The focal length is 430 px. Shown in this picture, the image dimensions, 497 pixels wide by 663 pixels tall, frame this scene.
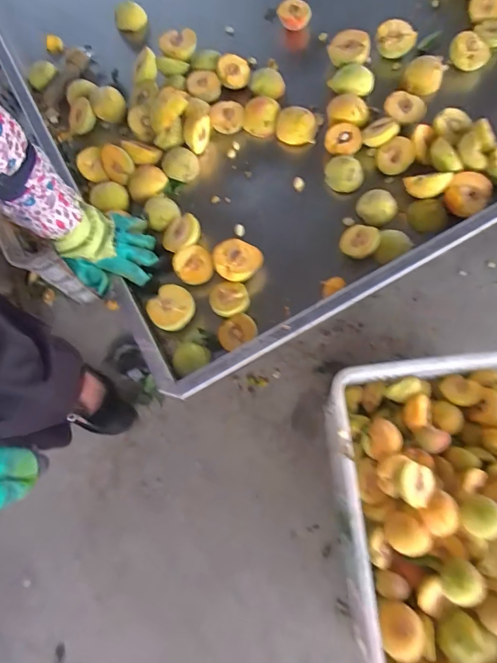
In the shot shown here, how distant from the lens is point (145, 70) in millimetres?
729

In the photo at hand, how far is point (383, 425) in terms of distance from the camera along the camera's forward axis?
0.748m

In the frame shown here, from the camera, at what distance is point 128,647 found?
90.2 centimetres

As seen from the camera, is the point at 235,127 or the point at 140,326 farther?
the point at 235,127

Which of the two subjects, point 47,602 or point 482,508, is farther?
point 47,602

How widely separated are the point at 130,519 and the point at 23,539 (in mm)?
251

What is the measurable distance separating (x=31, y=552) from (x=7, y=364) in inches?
28.67

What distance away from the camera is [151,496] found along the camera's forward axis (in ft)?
3.207

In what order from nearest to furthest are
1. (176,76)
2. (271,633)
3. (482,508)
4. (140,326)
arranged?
(140,326)
(482,508)
(176,76)
(271,633)

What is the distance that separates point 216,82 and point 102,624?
107.3cm

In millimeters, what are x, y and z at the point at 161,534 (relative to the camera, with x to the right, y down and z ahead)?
(-174, 409, 891)

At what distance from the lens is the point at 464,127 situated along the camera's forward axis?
66.2cm

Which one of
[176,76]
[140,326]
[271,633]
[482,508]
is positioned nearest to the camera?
[140,326]

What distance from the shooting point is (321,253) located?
0.691 meters

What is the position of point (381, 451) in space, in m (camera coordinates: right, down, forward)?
(0.226, 0.203, 0.725)

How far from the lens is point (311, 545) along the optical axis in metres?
0.906

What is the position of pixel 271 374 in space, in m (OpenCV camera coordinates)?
(0.056, 0.101, 1.025)

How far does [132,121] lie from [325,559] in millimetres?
914

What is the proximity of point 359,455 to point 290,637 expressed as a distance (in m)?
0.415

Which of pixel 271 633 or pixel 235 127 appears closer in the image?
pixel 235 127

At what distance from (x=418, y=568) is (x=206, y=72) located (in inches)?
35.06

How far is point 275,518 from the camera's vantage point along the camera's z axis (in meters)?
0.934

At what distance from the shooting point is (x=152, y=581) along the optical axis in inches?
35.51
